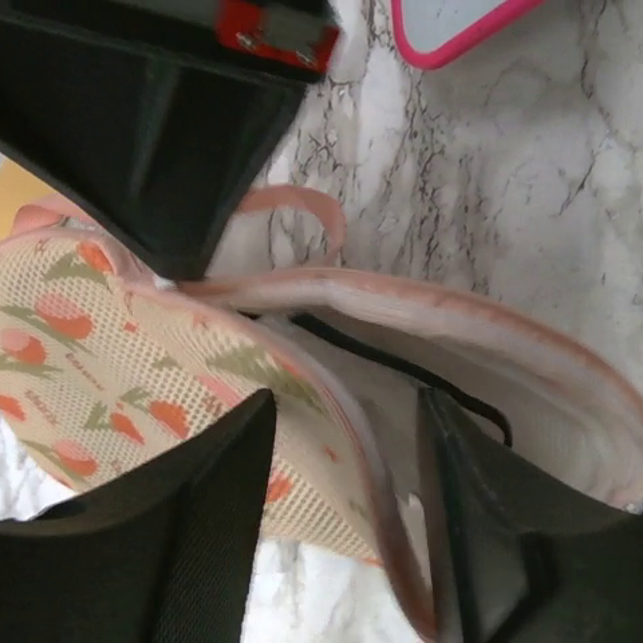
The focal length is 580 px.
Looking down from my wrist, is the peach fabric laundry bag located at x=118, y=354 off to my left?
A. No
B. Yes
B.
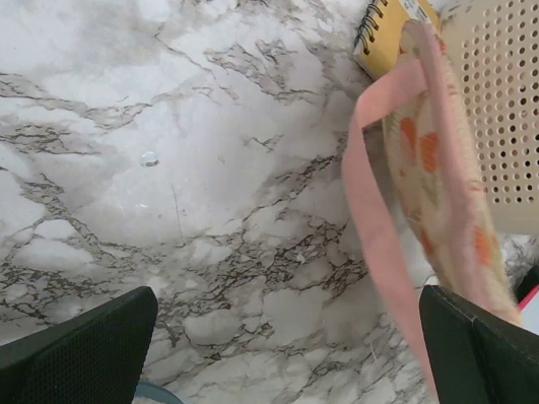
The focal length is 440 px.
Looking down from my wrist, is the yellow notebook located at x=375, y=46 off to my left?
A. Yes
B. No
B.
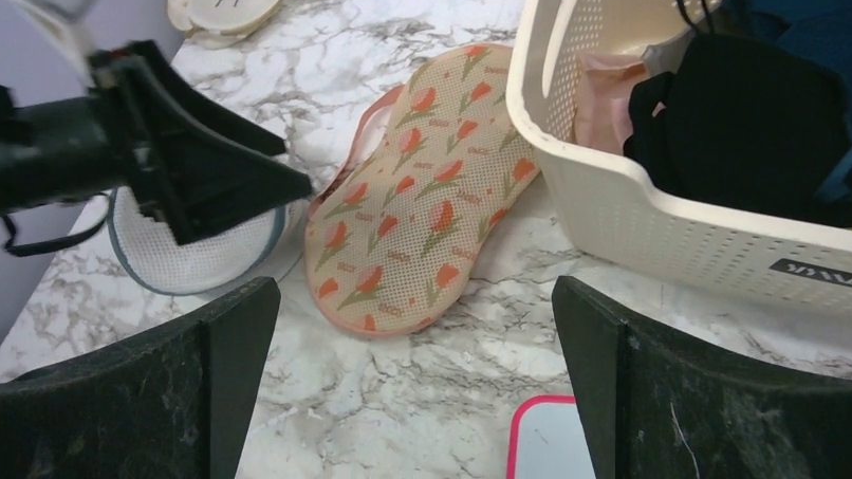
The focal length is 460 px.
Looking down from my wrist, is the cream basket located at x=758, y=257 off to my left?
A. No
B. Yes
A.
